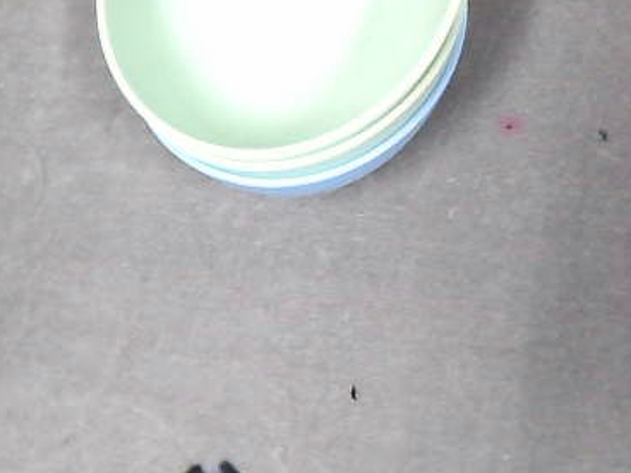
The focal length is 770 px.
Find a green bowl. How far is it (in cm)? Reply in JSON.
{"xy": [258, 41], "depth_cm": 37.2}
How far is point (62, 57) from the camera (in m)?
0.400
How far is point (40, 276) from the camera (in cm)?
37.8
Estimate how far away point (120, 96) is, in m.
0.388
